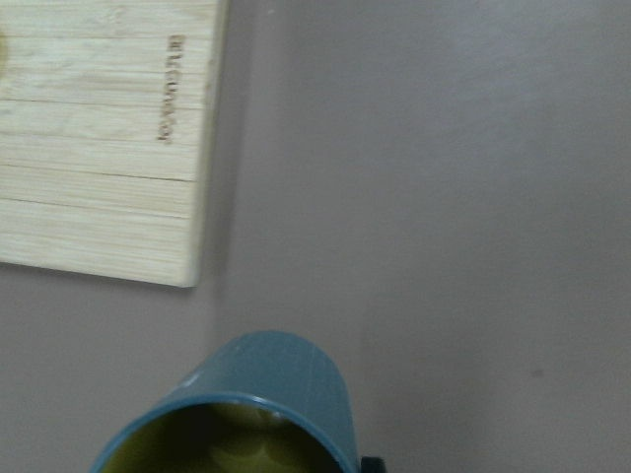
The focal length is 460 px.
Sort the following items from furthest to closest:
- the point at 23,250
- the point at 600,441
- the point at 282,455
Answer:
the point at 23,250, the point at 600,441, the point at 282,455

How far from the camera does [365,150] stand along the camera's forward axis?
0.889ft

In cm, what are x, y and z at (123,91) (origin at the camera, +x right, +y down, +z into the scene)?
(-12.2, -9.1, 28.8)

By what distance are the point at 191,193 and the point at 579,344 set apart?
23.2 cm

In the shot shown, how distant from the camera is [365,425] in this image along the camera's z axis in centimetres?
25.9

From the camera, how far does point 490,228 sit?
0.25 m

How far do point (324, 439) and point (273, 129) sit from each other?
0.676 feet

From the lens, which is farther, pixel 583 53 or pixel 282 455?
pixel 583 53

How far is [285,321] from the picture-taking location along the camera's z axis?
27.3cm

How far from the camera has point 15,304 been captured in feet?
1.03

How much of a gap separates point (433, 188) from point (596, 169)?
86 millimetres

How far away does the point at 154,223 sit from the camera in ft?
0.91

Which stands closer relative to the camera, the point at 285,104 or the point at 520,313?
the point at 520,313

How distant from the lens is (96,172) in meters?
0.29

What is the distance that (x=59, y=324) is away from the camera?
30.4 cm

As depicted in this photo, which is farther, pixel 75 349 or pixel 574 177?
pixel 75 349

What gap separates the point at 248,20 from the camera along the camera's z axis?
0.29 meters

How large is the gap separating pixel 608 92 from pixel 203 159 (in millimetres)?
233

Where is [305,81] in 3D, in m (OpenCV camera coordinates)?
(-0.007, -0.095, 0.282)

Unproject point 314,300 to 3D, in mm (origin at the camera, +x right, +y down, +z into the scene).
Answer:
(-2, 39, 270)

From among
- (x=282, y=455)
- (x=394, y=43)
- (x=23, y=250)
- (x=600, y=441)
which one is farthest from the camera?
(x=23, y=250)

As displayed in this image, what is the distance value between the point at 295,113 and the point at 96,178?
0.13 metres

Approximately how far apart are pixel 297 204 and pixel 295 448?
0.452ft
